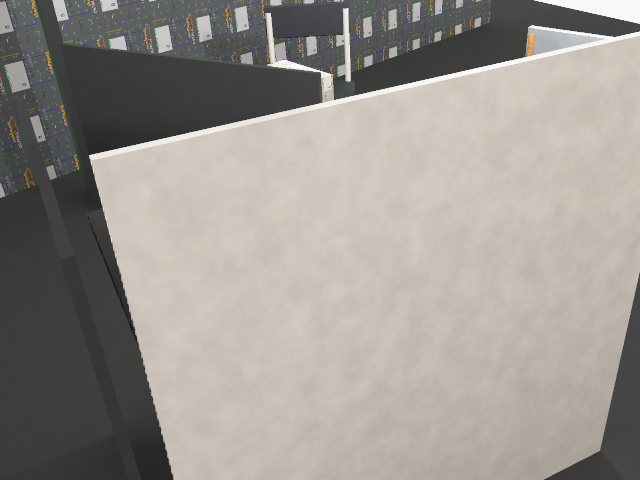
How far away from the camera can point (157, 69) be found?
3.809ft

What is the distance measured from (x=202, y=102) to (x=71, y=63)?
1.040 ft

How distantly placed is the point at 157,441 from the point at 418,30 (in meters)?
4.378

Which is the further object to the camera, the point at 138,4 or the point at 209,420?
the point at 138,4

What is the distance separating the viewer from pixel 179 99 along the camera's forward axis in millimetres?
1168

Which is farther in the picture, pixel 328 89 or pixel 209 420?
pixel 328 89

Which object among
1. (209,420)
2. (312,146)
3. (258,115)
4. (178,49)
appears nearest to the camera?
(312,146)

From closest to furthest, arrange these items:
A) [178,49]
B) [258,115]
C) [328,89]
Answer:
1. [258,115]
2. [328,89]
3. [178,49]

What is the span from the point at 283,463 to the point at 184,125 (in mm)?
676

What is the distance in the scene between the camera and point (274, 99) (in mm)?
1061

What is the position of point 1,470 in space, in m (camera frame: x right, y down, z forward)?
(-0.934, 0.676, 1.943)

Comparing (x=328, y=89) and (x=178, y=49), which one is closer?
(x=328, y=89)

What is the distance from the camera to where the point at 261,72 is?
1.049m

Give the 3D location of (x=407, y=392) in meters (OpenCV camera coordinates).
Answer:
(0.182, 0.316, 1.375)

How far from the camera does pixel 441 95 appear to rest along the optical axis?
3.532ft

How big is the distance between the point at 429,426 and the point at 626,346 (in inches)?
43.62

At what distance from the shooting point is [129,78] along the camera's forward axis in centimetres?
120.8

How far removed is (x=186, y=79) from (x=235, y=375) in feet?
1.694

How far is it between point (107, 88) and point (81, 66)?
0.068 meters

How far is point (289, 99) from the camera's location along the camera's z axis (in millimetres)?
1046

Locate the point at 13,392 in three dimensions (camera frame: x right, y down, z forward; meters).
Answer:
(-1.030, 0.512, 2.228)

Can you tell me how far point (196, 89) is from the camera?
113.6cm

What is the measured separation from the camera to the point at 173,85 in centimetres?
116.0
